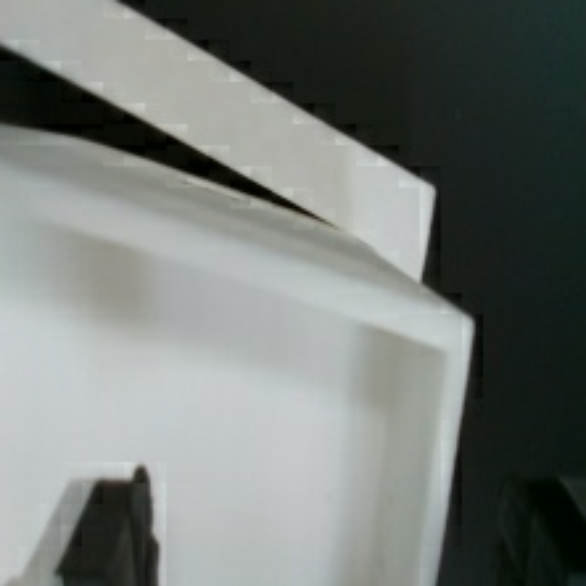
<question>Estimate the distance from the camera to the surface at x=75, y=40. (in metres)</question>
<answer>0.154 m</answer>
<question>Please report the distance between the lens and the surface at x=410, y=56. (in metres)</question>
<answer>0.197 m</answer>
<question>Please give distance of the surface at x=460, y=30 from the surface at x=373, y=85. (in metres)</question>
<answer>0.045 m</answer>
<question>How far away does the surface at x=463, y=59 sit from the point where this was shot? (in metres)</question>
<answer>0.199 m</answer>
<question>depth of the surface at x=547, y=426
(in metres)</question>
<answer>0.222 m</answer>
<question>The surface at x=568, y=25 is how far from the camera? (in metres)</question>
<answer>0.204 m</answer>
